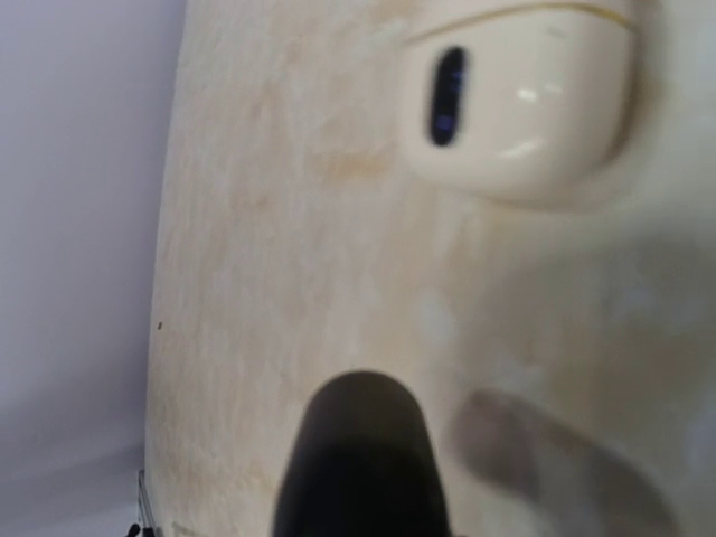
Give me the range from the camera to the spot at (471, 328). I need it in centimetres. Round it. In this image, the depth of the spot at (471, 328) is roughly 13 centimetres.
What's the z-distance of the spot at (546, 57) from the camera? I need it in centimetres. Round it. From the lens, the spot at (546, 57) is about 8 centimetres away.
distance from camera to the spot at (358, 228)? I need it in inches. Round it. Measured from the camera, the spot at (358, 228) is 7 inches away.
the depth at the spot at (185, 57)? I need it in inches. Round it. The camera sees the spot at (185, 57) at a depth of 23 inches.
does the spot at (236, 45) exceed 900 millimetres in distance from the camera no
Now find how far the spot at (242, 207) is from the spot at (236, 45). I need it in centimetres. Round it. Taking depth into account, the spot at (236, 45) and the spot at (242, 207) are 13 centimetres apart.
